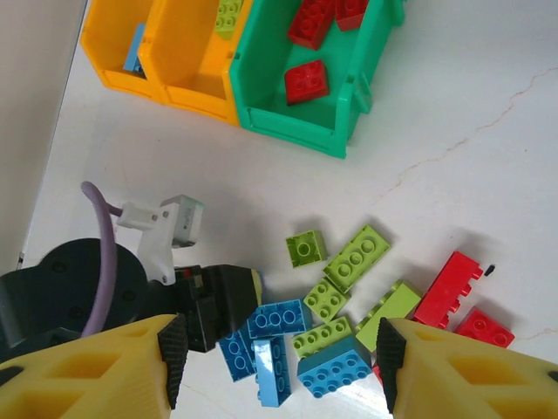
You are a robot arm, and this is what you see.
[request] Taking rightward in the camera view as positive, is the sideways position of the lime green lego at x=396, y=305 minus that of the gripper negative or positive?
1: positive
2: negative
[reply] 1
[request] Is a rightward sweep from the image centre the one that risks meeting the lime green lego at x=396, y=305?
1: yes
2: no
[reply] 1
